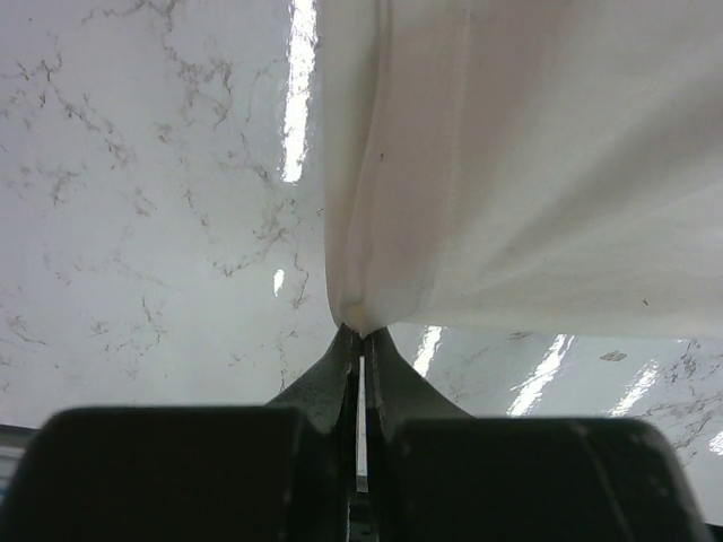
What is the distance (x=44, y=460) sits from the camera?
1.24 inches

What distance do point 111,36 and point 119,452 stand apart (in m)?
0.14

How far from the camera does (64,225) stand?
17.2 cm

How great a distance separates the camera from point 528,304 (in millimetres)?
182

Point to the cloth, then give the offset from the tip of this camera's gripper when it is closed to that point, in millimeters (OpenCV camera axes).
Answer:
[520,168], offset (53, -53, -2)

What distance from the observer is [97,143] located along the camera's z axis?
15.0 centimetres

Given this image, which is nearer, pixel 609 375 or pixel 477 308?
pixel 477 308

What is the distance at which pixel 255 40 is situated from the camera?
127 millimetres

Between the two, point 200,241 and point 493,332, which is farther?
point 493,332

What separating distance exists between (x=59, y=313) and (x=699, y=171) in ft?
0.86

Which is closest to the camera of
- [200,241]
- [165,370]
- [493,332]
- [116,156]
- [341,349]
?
[341,349]

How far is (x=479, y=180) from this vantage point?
15.1 cm

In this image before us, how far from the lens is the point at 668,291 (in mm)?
171

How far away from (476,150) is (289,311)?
10.2cm

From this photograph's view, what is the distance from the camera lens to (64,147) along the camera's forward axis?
0.15m

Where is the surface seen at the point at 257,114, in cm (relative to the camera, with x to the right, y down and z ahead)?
(-3.5, -5.1, 14.1)

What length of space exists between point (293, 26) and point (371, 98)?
0.03 m

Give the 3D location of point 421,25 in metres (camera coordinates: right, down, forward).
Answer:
(0.015, -0.070, 0.124)
